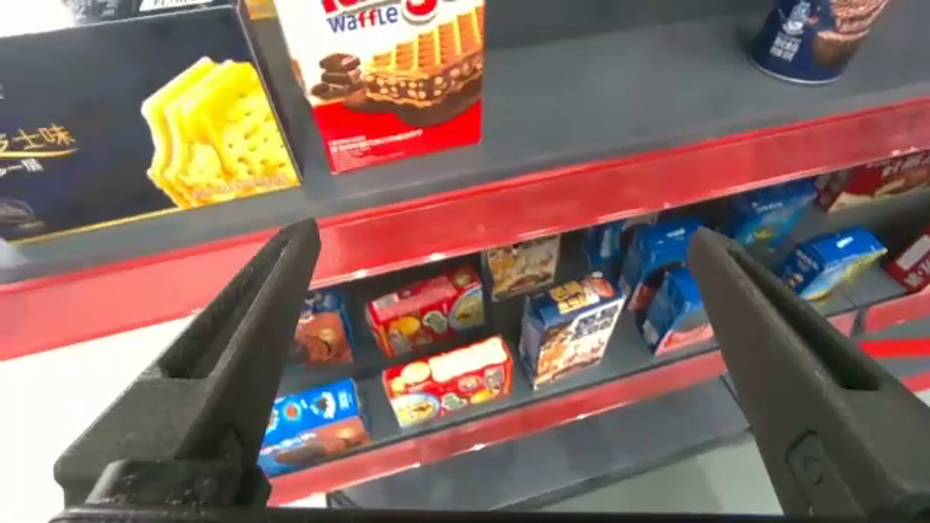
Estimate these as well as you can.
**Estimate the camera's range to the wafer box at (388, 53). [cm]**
24.2 cm

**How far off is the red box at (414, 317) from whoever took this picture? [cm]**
60.1 cm

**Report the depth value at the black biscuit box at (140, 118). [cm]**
22.7 cm

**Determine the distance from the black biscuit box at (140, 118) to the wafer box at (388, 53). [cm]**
12.3 cm

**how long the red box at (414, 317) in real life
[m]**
0.146 m

